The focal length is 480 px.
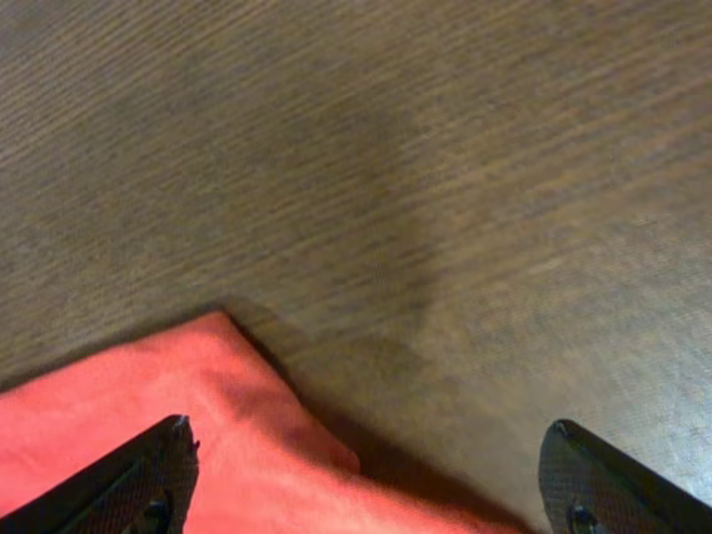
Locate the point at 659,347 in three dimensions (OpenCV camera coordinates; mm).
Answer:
(84, 22, 130)

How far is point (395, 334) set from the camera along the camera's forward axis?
0.149 meters

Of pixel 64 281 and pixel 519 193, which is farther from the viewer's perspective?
pixel 64 281

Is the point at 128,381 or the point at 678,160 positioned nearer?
the point at 678,160

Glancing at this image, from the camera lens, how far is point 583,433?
3.25 inches

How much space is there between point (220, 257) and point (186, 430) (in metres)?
0.079

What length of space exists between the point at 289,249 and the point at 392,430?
6.6cm

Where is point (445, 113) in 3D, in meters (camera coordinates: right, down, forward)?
(0.026, -0.045, 0.140)

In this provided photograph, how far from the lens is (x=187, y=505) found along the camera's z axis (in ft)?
0.308

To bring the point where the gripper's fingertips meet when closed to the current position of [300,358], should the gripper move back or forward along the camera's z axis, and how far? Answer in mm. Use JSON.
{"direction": "forward", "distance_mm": 63}

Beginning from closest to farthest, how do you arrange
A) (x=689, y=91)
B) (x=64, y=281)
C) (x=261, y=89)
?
(x=689, y=91) < (x=261, y=89) < (x=64, y=281)

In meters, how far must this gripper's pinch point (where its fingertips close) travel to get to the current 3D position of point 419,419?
0.058

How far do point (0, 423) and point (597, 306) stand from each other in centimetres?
21.9

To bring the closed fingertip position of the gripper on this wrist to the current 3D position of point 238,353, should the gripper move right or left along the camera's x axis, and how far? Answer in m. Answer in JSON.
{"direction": "left", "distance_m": 0.041}

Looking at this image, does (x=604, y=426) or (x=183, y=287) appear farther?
(x=183, y=287)

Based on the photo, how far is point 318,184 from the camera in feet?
0.496

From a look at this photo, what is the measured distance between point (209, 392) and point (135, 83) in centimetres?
10.8

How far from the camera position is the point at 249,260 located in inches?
6.27

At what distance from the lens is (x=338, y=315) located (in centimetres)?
15.3

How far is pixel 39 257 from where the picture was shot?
182 mm

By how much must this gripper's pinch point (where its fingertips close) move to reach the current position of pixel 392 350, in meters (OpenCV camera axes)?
(0.009, -0.009, 0.054)

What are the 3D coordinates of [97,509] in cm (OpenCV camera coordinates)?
(-3.4, 3.2, 6.3)

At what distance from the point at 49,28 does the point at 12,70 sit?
0.022 m

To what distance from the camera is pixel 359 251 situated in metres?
0.149

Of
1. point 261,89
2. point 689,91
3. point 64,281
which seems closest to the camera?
point 689,91

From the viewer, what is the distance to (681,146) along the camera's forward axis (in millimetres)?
124

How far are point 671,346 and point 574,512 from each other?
2.81 inches
